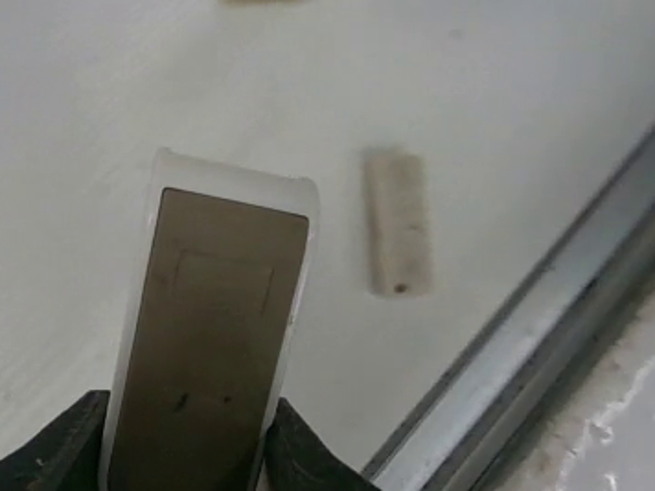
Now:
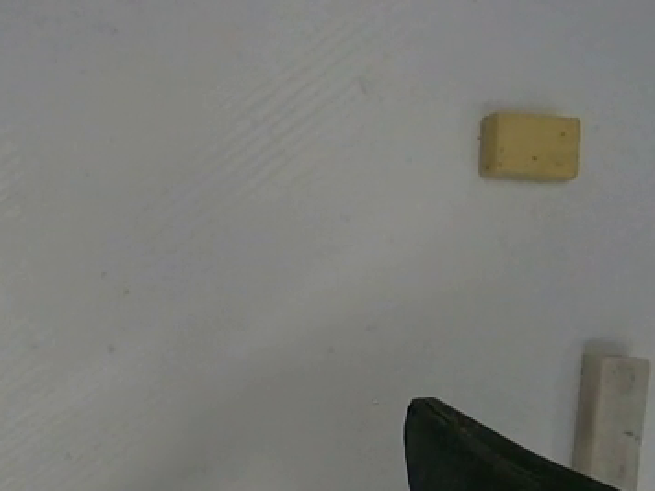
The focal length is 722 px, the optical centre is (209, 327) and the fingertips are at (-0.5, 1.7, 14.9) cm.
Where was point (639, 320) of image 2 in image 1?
[403, 122]
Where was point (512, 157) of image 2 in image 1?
out of view
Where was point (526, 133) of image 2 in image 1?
out of view
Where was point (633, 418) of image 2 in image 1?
[413, 212]
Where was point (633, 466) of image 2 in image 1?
[423, 257]
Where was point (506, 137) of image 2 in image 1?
out of view
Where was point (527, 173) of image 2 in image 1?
out of view
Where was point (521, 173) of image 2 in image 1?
out of view
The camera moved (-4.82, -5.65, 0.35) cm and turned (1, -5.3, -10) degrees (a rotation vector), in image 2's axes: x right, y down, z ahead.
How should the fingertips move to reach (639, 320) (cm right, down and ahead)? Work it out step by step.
Match in image 1: (403, 122)
Lens distortion: small
Without the rotation = (403, 122) rotated by (-1, 5.3, 10) degrees = (508, 173)
Disparity in y = 173 - 320 = -147 px
Pixels from centre = 173 - 327 = -154 px
Depth = (focal length * move down - pixels from centre * move ahead) / disparity = (722 * (-5.65) - (-154) * 0.35) / (-147) = (-4079.3 - (-53.9)) / (-147) = -4025.4 / (-147) = 27.4 cm
Right of the camera: about 16.5 cm
Down from the camera: about -0.2 cm
Offset = (right, down, depth) - fingertips = (16.5, -0.2, 27.4) - (-0.5, 1.7, 14.9) = (17.0, -1.9, 12.5) cm
Between the fingers? no
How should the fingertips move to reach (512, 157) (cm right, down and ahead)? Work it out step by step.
Match in image 1: out of view, so can't triangulate
Depth by eye: about 25.3 cm
Right of the camera = (x - centre x) * depth / focal length = (512 - 209) * 25.3 / 722 = 10.6 cm
Down from the camera = (y - centre y) * depth / focal length = (157 - 327) * 25.3 / 722 = -6.0 cm
Offset = (right, down, depth) - fingertips = (10.6, -6.0, 25.3) - (-0.5, 1.7, 14.9) = (11.1, -7.7, 10.4) cm
Between the fingers? no
